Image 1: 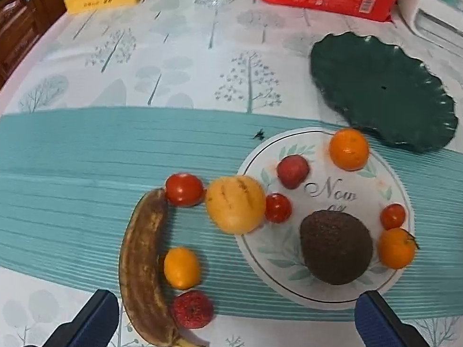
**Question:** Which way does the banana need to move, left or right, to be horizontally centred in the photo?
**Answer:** right

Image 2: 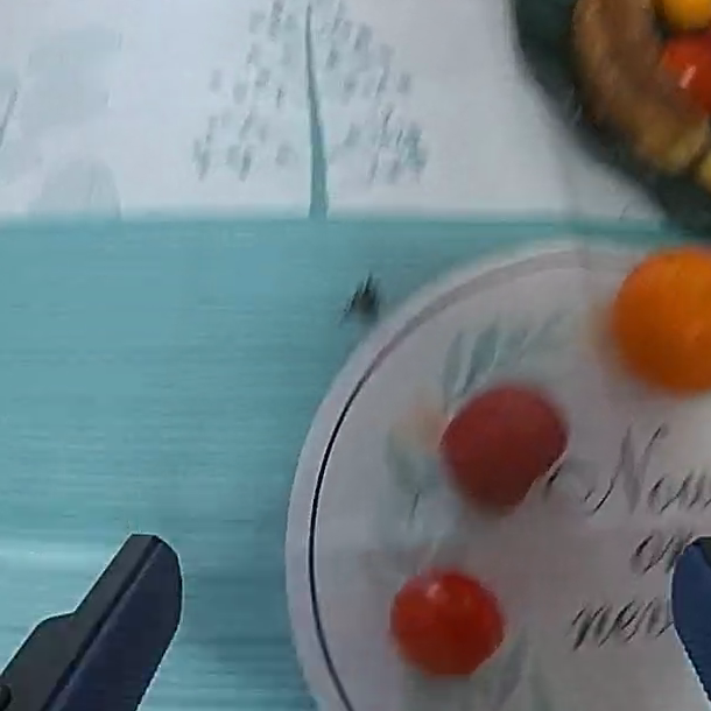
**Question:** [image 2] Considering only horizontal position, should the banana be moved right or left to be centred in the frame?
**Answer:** left

